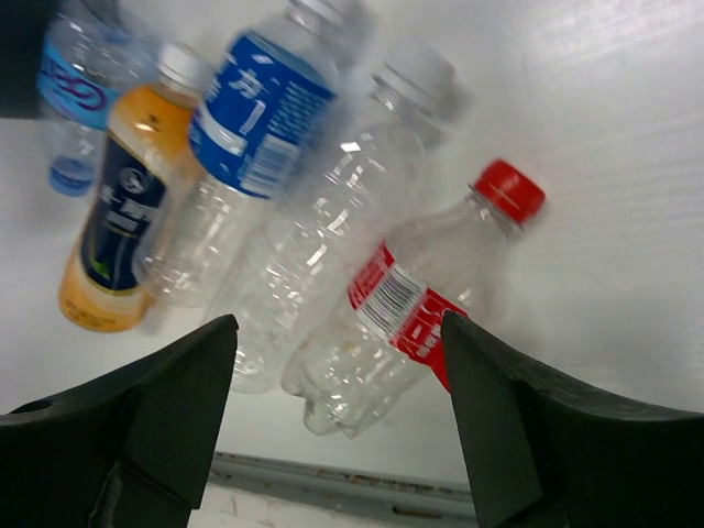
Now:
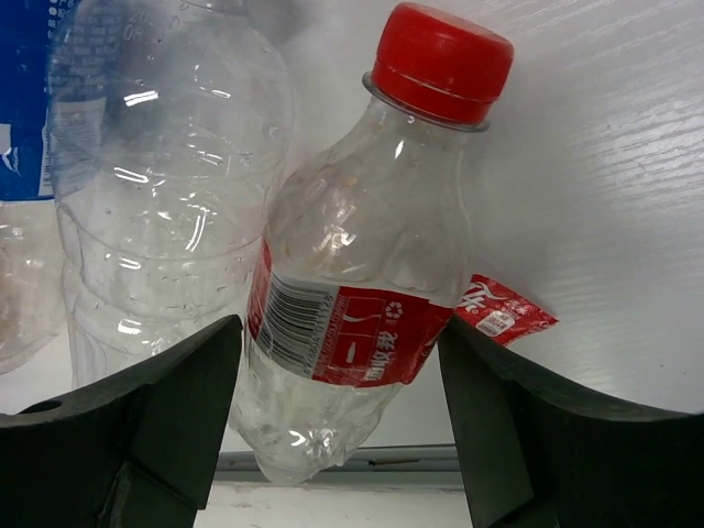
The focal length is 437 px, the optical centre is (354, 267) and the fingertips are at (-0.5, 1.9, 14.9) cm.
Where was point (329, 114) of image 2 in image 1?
[439, 196]
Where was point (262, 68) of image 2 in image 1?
[412, 157]
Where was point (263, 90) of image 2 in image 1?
[406, 172]
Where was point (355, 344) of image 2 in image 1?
[421, 327]
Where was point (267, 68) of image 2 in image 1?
[415, 158]
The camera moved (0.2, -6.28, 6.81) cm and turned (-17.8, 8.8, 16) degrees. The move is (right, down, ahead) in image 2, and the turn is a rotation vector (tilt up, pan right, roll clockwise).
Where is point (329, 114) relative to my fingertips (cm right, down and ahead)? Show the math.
Same point in image 1: (439, 196)
Lens distortion: small
Without the rotation = (439, 196) rotated by (17.8, -8.8, -16) degrees = (332, 34)
Parallax in y = 34 - 114 = -80 px
Pixels from centre = 34 - 267 = -233 px
Depth = (focal length × move down - pixels from centre × move ahead) / parallax = (437 × (-6.28) - (-233) × 6.81) / (-80) = (-2744.36 - (-1586.73)) / (-80) = -1157.63 / (-80) = 14.5 cm
Right of the camera = (x - centre x) × depth / focal length = (329 - 354) × 14.5 / 437 = -0.8 cm
Down from the camera = (y - centre y) × depth / focal length = (114 - 267) × 14.5 / 437 = -5.1 cm
From the fingertips = (right, down, depth) - fingertips = (-0.8, -5.1, 14.5) - (-0.5, 1.9, 14.9) = (-0.3, -7.0, -0.4) cm
Between the fingers? no
